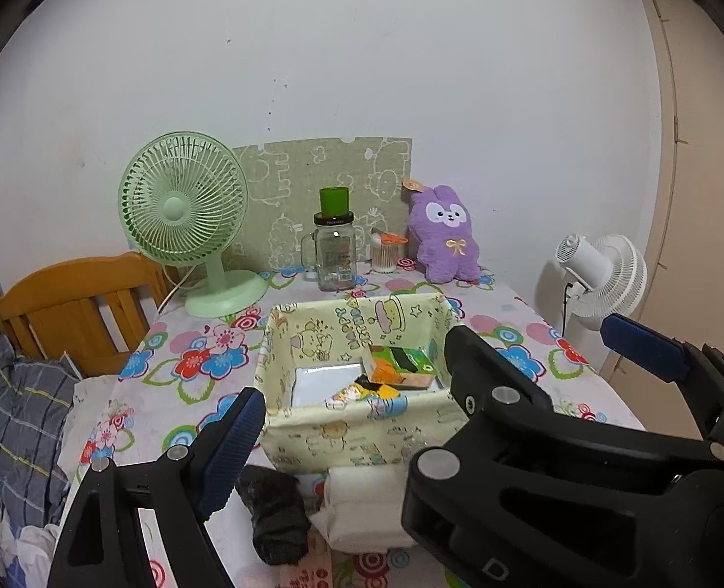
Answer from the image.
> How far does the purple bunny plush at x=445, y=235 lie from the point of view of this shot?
The distance from the camera to the purple bunny plush at x=445, y=235 comes out to 0.569m.
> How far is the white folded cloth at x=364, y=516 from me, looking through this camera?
The distance between the lens and the white folded cloth at x=364, y=516 is 0.164m.
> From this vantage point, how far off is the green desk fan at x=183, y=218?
The distance between the lens and the green desk fan at x=183, y=218 is 0.367m.
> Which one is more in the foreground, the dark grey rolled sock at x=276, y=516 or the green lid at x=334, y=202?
Between the dark grey rolled sock at x=276, y=516 and the green lid at x=334, y=202, the one that comes first in depth is the dark grey rolled sock.
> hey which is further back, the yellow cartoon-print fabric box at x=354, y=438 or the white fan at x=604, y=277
Ranking the yellow cartoon-print fabric box at x=354, y=438 and the white fan at x=604, y=277 by depth, the farther comes out as the white fan.
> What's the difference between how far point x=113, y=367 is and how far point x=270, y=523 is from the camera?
Taking point x=270, y=523 as the reference, point x=113, y=367 is farther away by 0.490m.
